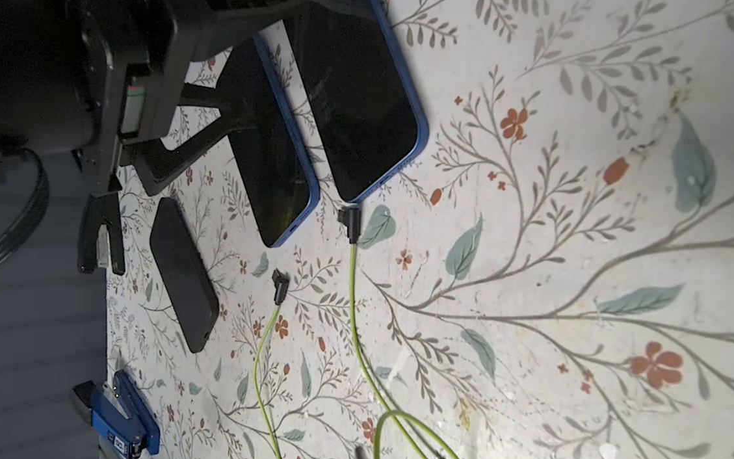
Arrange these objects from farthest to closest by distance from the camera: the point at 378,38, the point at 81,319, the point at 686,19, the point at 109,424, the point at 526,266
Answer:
the point at 81,319 > the point at 109,424 > the point at 378,38 > the point at 526,266 > the point at 686,19

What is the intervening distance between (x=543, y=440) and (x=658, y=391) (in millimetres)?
52

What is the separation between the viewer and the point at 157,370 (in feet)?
1.693

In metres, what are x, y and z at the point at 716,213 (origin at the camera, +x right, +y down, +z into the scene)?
(0.116, -0.005, 0.140)

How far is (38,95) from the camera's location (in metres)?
0.163

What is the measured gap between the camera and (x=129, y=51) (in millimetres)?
154

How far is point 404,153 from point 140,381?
1.635ft

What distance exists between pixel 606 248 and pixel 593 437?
0.071 meters

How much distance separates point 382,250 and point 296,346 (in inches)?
4.30

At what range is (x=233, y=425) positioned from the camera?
15.12 inches

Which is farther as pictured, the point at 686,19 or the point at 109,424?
the point at 109,424

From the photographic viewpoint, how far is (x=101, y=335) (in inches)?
27.40

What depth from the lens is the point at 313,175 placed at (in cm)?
29.5

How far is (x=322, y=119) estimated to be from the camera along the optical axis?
0.917ft

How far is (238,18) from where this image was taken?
17.3 centimetres

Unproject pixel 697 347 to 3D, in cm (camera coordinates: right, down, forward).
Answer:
(11.4, 3.8, 14.3)

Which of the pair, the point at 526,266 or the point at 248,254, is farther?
the point at 248,254

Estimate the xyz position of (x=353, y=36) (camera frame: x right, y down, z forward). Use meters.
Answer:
(-0.007, -0.101, 0.256)

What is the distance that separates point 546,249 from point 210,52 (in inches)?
5.97

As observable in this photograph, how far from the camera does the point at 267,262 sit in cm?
34.2

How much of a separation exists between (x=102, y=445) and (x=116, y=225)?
1.144ft

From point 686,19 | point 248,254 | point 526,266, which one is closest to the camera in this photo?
point 686,19

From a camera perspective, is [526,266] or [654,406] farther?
[526,266]
